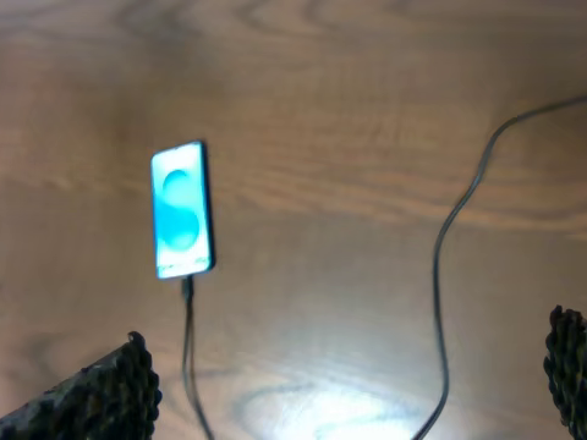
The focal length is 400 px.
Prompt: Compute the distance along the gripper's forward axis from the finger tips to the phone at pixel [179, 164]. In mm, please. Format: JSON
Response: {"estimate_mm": 394}

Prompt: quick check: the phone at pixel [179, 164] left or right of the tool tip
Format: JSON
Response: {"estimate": "left"}

